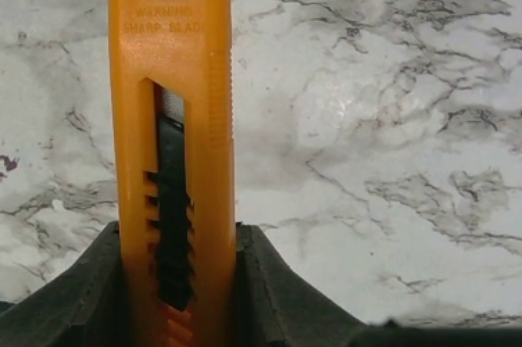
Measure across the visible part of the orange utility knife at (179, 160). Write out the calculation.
Real span ≈ 2.2 cm
Edges: (116, 162), (232, 159)
Span in the image = sqrt((232 - 116)^2 + (162 - 159)^2) = 116 px
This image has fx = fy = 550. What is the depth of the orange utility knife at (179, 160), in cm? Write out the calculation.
Distance = focal length * real span / span in the image = 550 * 2.2 / 116 = 10.4 cm
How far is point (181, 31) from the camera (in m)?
0.097
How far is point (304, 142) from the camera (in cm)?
26.6
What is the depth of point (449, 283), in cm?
29.4
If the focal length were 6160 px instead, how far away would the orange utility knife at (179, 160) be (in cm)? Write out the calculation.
Distance = focal length * real span / span in the image = 6160 * 2.2 / 116 = 116.8 cm
